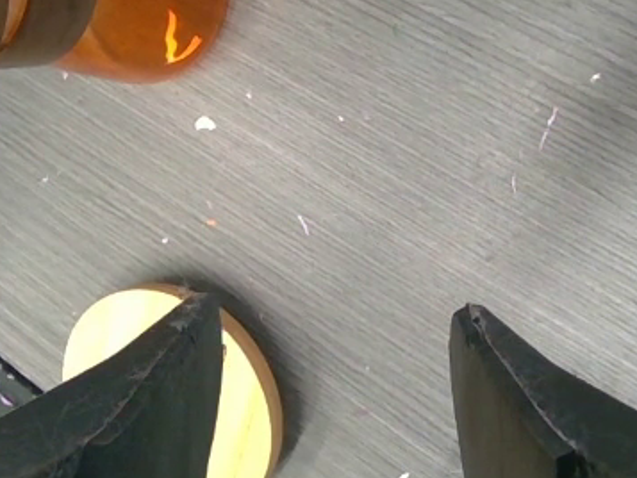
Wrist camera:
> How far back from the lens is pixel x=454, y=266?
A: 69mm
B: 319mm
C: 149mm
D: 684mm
B
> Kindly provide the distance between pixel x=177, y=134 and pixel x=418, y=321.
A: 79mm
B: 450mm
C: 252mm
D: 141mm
D
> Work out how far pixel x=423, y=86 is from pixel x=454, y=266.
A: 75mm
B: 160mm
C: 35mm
A
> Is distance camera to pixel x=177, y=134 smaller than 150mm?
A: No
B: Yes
A
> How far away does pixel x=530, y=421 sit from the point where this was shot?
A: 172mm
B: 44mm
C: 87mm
C
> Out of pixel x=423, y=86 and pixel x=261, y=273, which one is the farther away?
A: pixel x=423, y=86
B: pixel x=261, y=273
B
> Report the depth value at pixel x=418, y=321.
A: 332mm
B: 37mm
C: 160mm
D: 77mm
A
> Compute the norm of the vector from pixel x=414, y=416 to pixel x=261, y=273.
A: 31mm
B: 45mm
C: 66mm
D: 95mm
D
